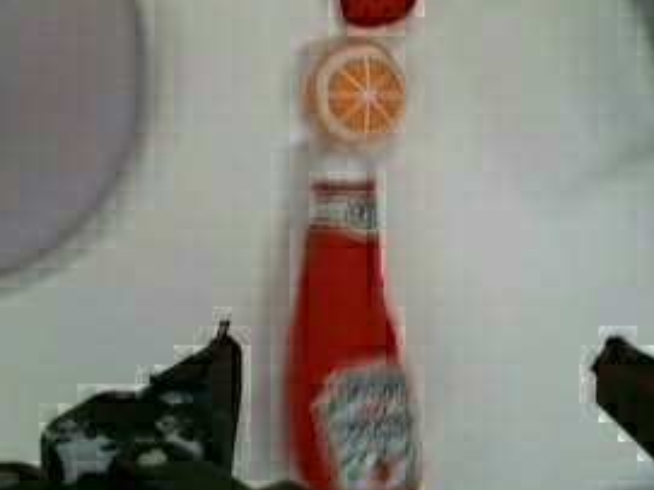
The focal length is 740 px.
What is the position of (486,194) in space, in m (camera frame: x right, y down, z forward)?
(0.084, -0.027, 0.401)

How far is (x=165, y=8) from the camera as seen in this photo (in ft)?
1.32

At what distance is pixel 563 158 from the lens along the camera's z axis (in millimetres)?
400

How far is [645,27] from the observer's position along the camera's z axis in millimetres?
401

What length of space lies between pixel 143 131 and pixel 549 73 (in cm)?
21.9

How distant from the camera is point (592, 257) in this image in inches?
15.67

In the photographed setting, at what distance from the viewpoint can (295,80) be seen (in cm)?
40.4

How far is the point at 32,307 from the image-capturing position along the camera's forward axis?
15.95 inches

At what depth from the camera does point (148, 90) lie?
1.315 ft

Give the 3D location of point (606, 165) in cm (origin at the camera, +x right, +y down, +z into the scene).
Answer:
(14.5, -4.2, 39.9)

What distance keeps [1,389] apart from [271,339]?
0.15m

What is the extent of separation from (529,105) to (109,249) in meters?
0.24

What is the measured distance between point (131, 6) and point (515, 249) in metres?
0.24

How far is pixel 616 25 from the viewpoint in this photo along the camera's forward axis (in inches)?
15.76

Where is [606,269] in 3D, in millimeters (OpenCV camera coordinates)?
(144, 12, 398)

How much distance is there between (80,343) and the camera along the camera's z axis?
40.4 cm

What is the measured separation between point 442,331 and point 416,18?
0.17 meters

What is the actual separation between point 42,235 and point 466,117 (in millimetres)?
239
